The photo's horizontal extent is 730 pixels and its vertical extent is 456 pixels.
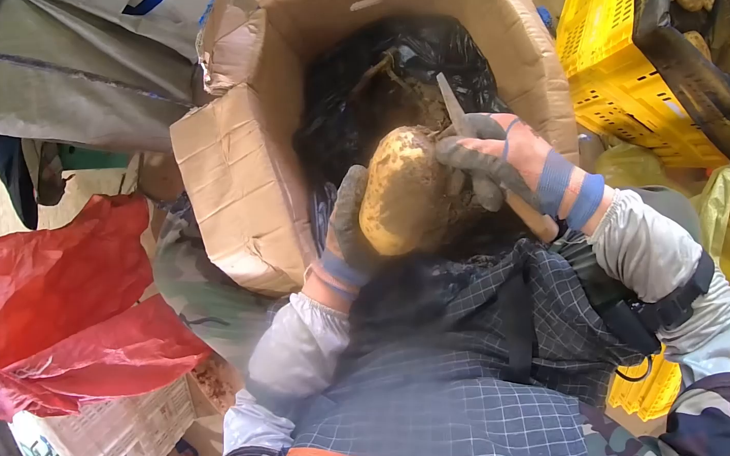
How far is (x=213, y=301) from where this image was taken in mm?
411

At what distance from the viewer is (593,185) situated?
20.6 centimetres

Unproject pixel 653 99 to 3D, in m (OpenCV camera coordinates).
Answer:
(0.490, -0.219, 0.344)

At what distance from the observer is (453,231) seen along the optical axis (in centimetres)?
51.1

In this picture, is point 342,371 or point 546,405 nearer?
point 546,405

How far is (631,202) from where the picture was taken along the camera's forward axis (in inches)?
7.51

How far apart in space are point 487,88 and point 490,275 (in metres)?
0.317

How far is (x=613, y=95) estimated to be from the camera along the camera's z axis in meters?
0.410

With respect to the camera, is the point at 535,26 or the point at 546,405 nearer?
the point at 546,405

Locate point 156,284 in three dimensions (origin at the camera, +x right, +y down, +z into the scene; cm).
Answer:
(-33.4, 9.3, 42.0)

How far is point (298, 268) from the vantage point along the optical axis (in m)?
0.378

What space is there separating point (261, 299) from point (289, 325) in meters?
0.116

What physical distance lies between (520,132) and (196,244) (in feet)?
1.449

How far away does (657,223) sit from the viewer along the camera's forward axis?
0.182m

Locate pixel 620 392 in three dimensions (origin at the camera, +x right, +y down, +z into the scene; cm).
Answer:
(70.5, 51.1, 60.3)

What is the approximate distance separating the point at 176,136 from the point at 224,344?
304mm

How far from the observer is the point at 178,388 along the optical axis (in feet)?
3.025

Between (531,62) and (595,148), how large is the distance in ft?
1.444

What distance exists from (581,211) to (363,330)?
0.975 feet

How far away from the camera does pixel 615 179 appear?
0.527 metres

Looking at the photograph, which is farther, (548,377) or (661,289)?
(548,377)
